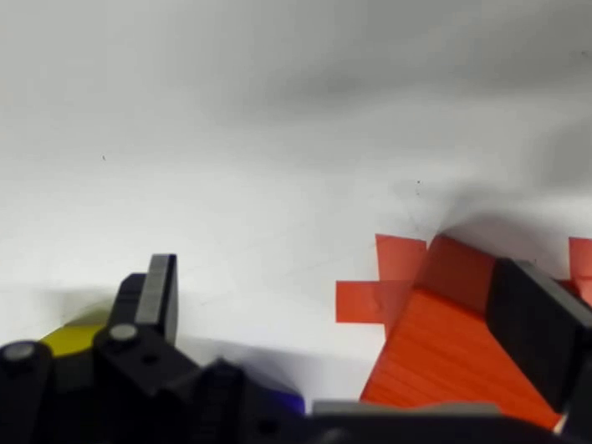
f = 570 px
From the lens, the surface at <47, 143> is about 10.8 in away.
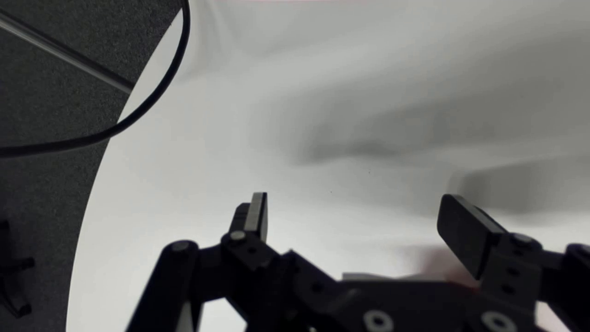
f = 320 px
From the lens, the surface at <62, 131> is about 65.1 in away.
